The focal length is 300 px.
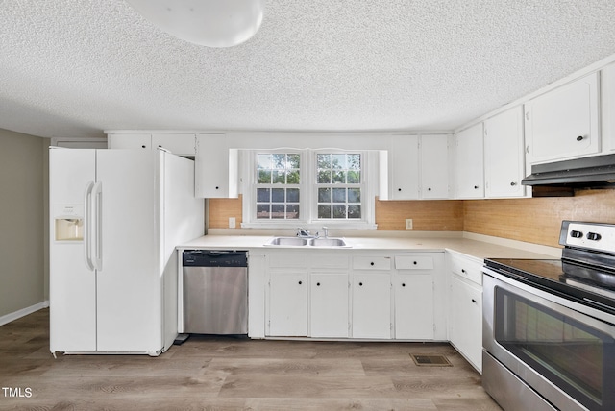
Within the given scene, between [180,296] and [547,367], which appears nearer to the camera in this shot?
[547,367]

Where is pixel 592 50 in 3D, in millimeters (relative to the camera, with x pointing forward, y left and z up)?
(1575, -1516, 826)

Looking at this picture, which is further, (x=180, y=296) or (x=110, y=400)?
(x=180, y=296)

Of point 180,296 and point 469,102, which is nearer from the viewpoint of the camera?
point 469,102

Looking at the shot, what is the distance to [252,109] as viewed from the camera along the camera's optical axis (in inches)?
101

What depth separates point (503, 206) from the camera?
2893mm

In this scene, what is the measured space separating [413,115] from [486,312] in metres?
1.72

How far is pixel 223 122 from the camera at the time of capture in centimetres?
296

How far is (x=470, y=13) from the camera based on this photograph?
1.28 metres

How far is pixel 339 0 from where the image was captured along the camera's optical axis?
1188 mm

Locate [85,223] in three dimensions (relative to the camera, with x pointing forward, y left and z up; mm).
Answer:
(2496, 1876, -150)

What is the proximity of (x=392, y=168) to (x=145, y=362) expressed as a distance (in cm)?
299

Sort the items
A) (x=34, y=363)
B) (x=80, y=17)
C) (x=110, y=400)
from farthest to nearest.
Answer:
(x=34, y=363) > (x=110, y=400) > (x=80, y=17)

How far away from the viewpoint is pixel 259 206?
3.71m

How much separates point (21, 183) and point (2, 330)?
163cm

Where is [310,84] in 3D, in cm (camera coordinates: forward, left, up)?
(200, -2, 82)

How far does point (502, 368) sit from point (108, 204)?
3202 millimetres

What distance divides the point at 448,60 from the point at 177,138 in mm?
2781

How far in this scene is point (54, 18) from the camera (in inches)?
51.9

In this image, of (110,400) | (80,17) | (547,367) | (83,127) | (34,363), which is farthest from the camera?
(83,127)

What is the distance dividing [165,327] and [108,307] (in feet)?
1.66

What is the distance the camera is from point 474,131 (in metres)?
2.85

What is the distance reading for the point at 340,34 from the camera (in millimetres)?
1418
